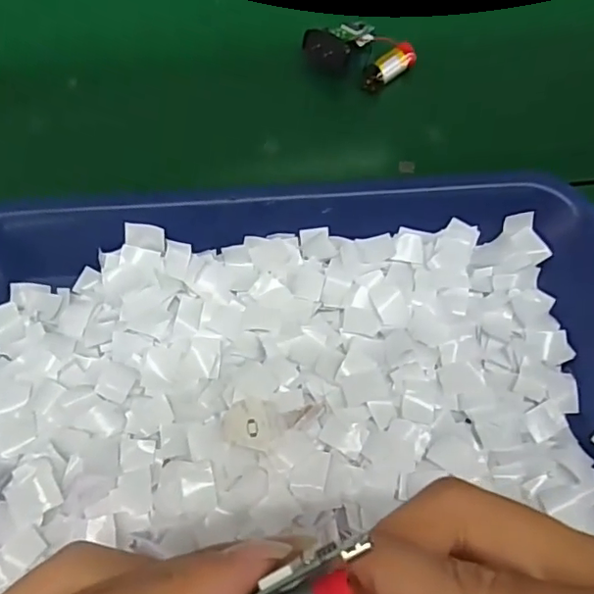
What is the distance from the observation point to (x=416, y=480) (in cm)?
25.0

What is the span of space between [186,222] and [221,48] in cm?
25.4

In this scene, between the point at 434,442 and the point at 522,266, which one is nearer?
the point at 434,442

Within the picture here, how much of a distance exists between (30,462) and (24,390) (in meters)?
0.034

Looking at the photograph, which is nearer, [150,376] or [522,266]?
[150,376]

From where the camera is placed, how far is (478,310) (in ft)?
0.925

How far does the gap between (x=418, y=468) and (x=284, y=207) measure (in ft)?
0.470

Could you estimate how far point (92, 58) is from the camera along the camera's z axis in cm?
41.5

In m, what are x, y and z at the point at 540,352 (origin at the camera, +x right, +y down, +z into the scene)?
(0.121, 0.028, 0.274)

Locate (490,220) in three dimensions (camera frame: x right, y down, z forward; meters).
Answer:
(0.104, -0.042, 0.297)

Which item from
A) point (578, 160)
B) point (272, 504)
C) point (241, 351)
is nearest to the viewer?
point (272, 504)

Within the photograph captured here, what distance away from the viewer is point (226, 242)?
29.0 cm

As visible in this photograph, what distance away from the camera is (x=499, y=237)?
0.988ft

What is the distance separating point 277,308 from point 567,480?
0.157 m

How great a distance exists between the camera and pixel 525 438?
259mm

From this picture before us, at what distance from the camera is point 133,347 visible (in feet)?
0.875

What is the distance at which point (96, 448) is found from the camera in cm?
24.6

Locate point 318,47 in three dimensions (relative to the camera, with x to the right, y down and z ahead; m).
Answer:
(0.013, -0.157, 0.347)

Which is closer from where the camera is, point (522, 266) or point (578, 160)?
point (522, 266)

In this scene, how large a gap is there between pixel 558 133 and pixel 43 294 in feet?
1.608

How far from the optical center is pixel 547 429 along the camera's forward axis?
10.41 inches

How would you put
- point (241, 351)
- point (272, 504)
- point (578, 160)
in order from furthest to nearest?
point (578, 160), point (241, 351), point (272, 504)

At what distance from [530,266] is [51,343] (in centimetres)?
25.0
